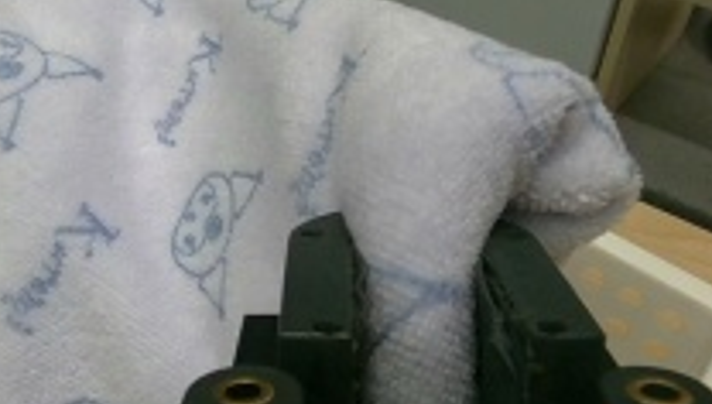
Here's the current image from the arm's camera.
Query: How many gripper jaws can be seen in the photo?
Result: There are two gripper jaws.
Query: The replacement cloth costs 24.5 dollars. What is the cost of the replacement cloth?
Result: 24.5 dollars
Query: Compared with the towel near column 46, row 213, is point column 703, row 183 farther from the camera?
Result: Yep
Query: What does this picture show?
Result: A dark gripper is holding a fold of white cloth printed with blue writing and simple blue drawings.
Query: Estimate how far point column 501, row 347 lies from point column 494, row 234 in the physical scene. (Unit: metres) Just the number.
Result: 0.019
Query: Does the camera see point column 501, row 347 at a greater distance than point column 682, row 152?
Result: Nope
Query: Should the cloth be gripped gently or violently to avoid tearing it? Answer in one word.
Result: Gently
